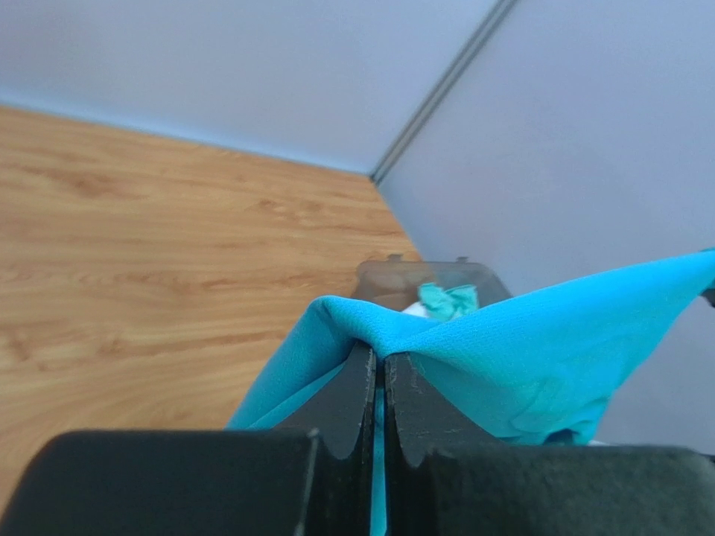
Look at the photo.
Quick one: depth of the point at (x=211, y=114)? approximately 0.922 metres
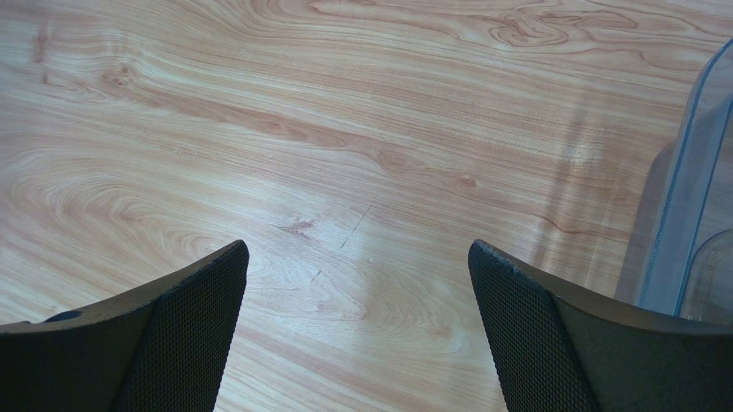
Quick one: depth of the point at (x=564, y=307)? approximately 0.082 metres
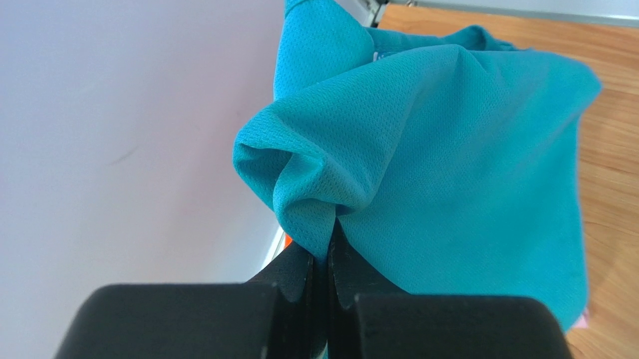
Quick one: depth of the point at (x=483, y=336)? approximately 0.030 metres
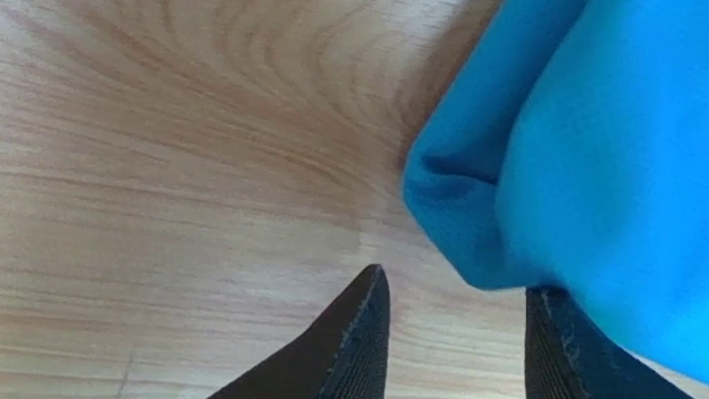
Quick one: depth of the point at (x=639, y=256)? approximately 0.146 metres
